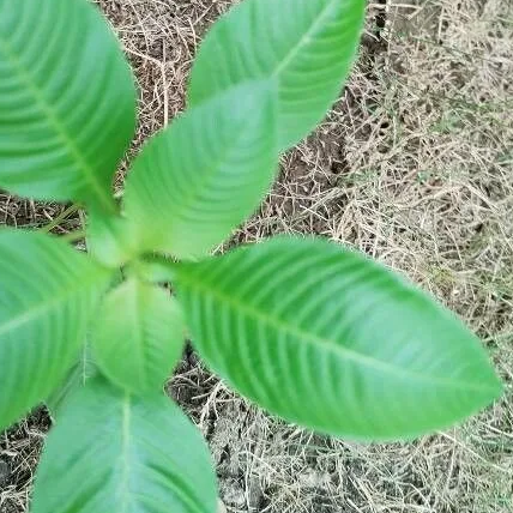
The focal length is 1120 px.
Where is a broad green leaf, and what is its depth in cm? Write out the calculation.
Location: (332, 341)
Edge pixels: (174, 281), (495, 398)
Size in pixels = sqrt((495 - 174)^2 + (398 - 281)^2) = 342 px
Real size: about 11.4 cm
Distance from the camera = focal length * real size / size in pixels = 1120 * 11.4 / 342 = 37.3 cm
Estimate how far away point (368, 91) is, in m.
0.574
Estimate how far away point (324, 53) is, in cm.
41.6
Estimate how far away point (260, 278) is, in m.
0.388
